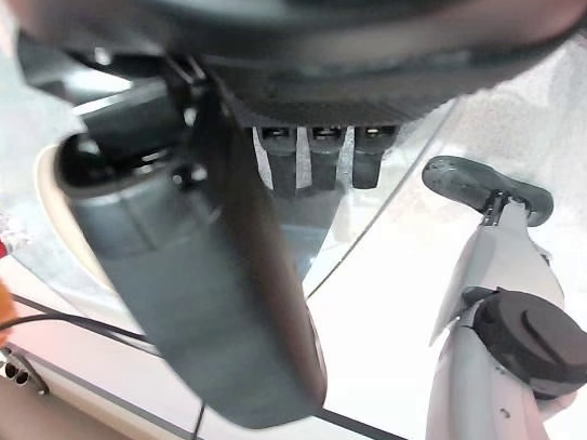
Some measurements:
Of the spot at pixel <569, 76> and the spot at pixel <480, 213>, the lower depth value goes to the spot at pixel <569, 76>.
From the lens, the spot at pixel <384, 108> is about 6.2 cm away.
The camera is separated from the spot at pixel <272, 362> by 7.0 cm.
